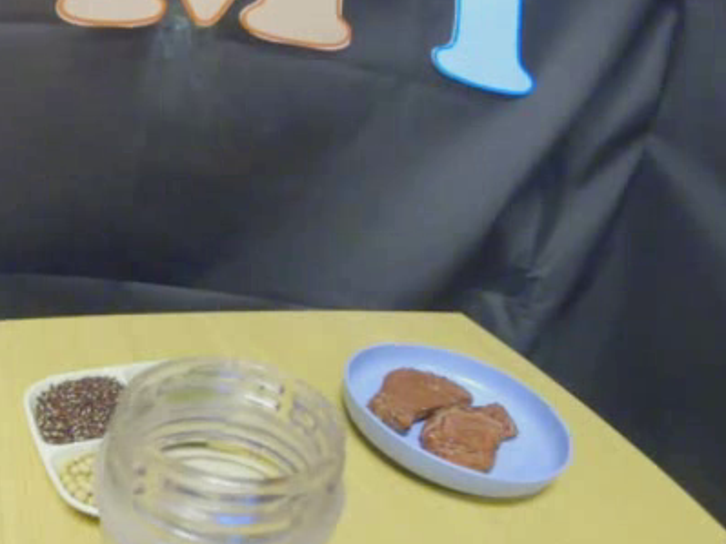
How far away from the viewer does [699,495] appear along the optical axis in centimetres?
85.5

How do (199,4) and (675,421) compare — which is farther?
(675,421)

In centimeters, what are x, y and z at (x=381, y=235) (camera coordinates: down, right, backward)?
(-5.6, 2.5, -79.1)

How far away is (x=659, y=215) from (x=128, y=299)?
88.1 cm

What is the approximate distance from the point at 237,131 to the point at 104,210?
0.589 feet

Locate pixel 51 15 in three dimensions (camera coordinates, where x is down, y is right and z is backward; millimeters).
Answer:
(-337, -281, -516)

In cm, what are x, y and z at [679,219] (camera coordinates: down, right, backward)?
(-15.2, 56.3, -95.6)

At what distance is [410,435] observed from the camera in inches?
16.69

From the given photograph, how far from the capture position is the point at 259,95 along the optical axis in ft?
2.17

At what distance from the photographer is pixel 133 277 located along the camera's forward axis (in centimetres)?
64.3

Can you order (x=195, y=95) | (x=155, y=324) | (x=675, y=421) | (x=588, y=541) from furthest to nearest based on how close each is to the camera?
(x=675, y=421) > (x=195, y=95) > (x=155, y=324) > (x=588, y=541)

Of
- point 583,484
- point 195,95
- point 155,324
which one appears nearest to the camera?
point 583,484

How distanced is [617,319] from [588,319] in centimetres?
5.6

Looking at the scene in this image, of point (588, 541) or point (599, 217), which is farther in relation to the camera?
point (599, 217)

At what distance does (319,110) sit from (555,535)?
571 mm

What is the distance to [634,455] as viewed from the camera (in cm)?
51.3

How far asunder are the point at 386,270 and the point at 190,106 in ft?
1.14

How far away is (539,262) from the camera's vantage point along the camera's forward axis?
95.4cm

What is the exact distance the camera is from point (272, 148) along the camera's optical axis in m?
0.69

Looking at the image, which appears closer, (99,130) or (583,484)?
(583,484)

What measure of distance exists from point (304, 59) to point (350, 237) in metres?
0.27

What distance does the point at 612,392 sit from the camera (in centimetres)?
100.3

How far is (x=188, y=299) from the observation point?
2.249 ft
